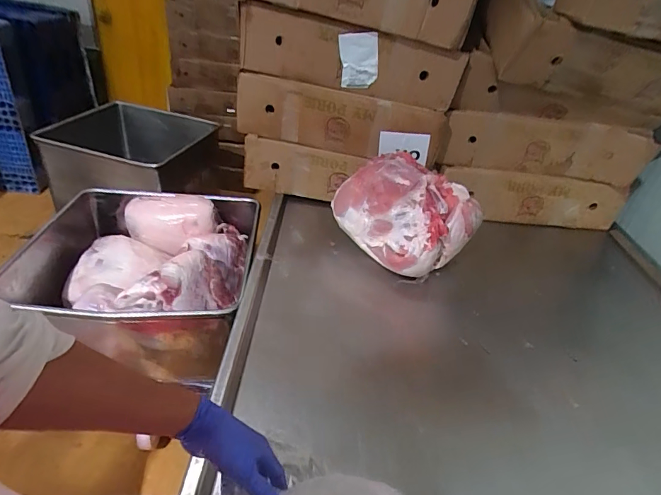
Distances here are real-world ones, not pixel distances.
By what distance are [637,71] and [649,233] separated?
396 mm

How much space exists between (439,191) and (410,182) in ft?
0.233

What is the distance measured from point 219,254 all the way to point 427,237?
744mm

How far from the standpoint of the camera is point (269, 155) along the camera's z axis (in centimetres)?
122.0

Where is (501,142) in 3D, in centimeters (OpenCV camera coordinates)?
(49.2, -30.3, 119.2)

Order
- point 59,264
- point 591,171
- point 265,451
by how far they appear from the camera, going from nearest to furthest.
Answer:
point 265,451 → point 591,171 → point 59,264

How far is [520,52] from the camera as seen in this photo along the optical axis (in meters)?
0.951

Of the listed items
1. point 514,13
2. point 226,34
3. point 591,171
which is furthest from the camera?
point 226,34

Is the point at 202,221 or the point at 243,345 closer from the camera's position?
the point at 243,345

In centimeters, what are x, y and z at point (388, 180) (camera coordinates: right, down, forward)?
(14.4, -16.5, 102.2)

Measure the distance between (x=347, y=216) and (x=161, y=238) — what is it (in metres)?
0.859

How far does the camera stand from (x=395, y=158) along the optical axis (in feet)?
3.522

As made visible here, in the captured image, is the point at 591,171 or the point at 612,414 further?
the point at 591,171

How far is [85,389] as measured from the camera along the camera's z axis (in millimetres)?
424

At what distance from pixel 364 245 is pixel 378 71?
447mm

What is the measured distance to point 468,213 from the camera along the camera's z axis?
0.971 m

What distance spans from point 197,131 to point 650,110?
2.025m

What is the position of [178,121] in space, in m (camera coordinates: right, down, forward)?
(-0.851, -0.704, 2.319)

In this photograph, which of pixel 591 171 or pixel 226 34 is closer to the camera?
pixel 591 171

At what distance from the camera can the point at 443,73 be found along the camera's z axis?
107.3 cm

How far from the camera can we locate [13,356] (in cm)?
36.9

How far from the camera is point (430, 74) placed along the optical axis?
1077 mm

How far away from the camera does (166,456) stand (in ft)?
4.636
